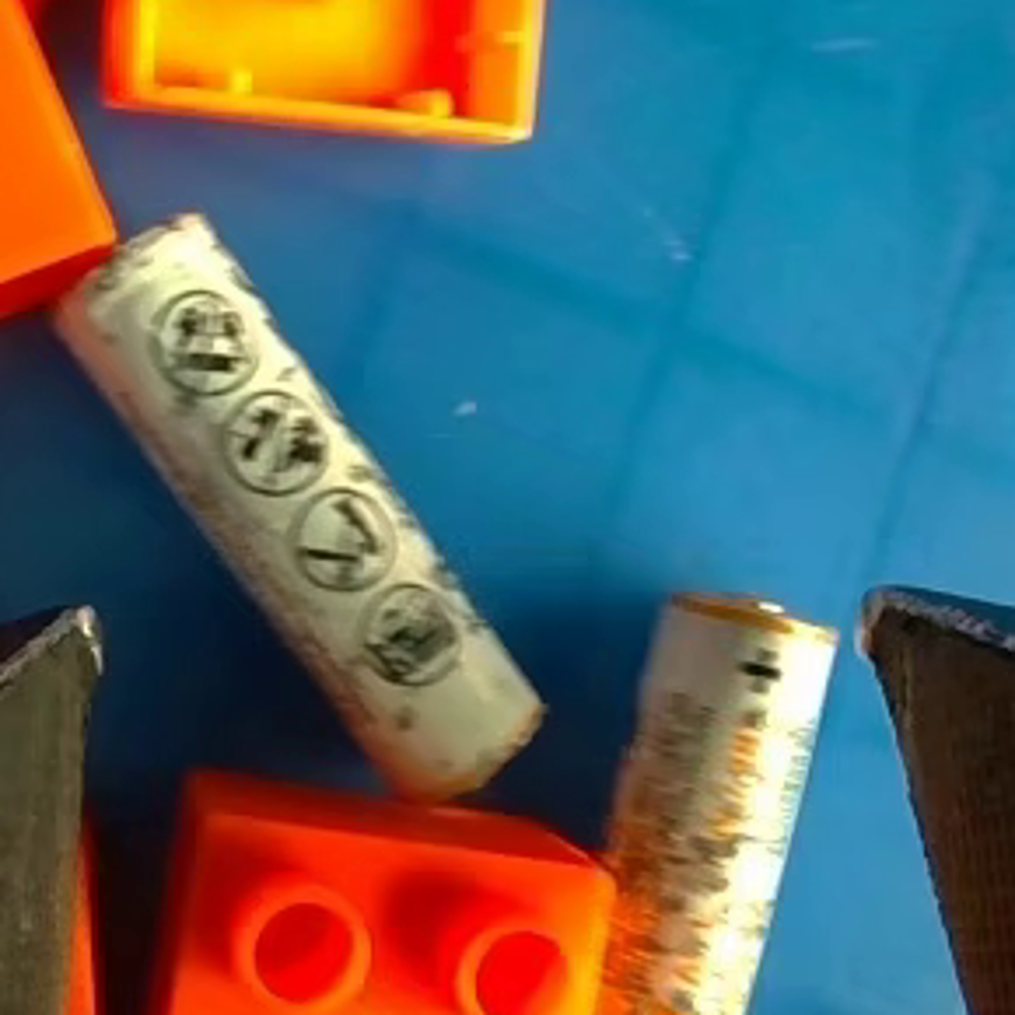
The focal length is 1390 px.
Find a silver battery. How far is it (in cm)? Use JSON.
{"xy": [166, 327], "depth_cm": 10.1}
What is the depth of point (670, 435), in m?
0.12
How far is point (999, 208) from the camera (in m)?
0.13
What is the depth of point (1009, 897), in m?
0.08
